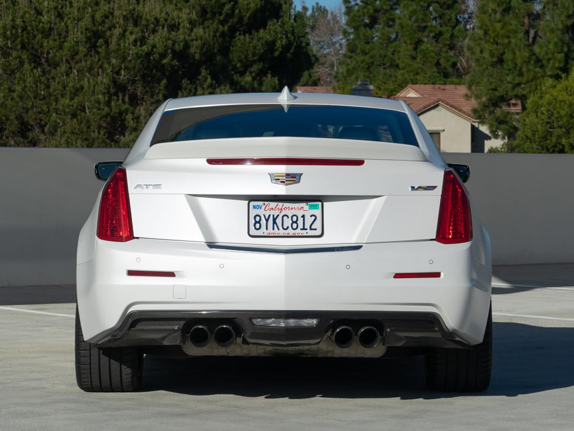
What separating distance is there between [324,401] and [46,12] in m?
31.3

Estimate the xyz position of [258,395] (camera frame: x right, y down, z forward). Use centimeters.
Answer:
(-15, 96, 594)

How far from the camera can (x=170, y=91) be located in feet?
121

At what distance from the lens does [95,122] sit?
34.4 meters

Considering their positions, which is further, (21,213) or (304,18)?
(304,18)

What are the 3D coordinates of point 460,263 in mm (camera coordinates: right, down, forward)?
(799, 221, 5115)

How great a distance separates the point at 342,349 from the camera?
522 cm

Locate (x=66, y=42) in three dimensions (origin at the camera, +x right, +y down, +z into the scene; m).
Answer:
(-6.90, -5.40, 34.70)

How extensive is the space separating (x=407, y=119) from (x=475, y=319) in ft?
4.53

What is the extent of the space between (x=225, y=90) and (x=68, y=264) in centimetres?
2452

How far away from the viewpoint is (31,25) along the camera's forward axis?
3504 centimetres

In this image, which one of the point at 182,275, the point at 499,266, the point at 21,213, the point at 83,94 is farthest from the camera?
the point at 83,94

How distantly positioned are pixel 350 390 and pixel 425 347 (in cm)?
100

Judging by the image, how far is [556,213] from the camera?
17402 millimetres

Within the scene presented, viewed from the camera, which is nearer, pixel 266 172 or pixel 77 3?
pixel 266 172

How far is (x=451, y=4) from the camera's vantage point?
68715 millimetres

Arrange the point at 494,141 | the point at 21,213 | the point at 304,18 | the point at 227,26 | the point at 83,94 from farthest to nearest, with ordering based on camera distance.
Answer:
1. the point at 304,18
2. the point at 494,141
3. the point at 227,26
4. the point at 83,94
5. the point at 21,213

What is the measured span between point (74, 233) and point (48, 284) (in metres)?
0.69

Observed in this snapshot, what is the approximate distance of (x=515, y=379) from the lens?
655 centimetres

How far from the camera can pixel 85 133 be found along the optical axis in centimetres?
3442

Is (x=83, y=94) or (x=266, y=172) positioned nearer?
(x=266, y=172)

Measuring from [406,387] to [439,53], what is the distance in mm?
64427

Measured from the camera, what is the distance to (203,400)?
5.75m
